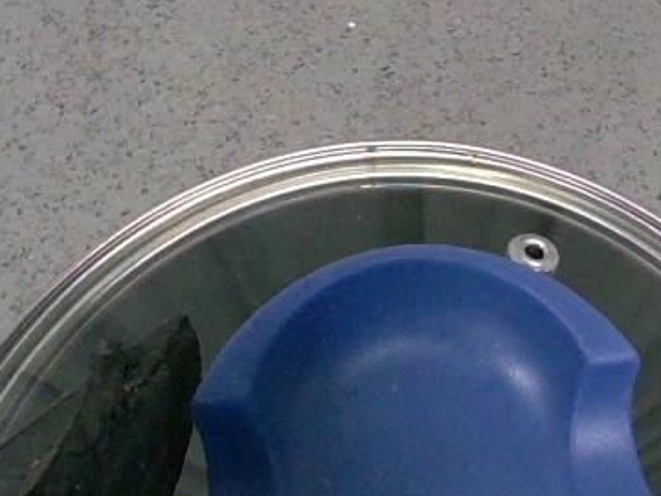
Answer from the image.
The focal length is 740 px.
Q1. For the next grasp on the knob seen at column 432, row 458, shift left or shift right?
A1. Pretty sure it's left.

